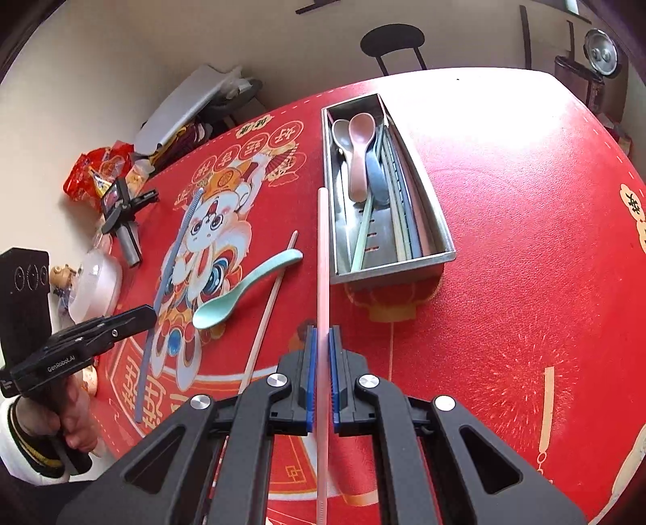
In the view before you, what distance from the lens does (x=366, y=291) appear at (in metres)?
0.217

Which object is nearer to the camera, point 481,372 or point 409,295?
point 481,372

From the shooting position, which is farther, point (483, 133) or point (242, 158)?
point (242, 158)

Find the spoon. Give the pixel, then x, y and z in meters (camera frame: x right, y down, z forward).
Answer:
(238, 293), at (-0.089, 0.027, 0.258)

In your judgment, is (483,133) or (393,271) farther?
(483,133)

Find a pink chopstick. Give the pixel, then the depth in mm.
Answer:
(322, 259), 147 mm

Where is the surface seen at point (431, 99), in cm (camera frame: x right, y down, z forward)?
(17.7, -27.2, 30.1)

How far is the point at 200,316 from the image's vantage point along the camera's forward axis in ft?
0.862

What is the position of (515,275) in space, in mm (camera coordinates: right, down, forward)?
(165, 5, 164)

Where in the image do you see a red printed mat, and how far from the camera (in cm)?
[525, 242], 16.9 cm

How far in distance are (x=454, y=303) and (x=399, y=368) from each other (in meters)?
0.068

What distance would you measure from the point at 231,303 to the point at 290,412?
0.211m

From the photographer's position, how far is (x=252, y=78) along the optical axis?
0.864 m

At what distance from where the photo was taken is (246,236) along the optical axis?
0.317 metres

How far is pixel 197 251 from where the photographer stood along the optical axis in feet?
1.158

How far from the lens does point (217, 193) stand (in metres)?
0.408

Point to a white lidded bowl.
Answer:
[97,287]

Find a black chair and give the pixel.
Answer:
[392,45]

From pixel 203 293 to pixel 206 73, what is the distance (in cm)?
122.6

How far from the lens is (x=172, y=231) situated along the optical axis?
1.399ft

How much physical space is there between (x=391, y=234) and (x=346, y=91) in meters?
0.366

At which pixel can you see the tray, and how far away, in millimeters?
(392, 269), 173 millimeters

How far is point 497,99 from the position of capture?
9.79 inches
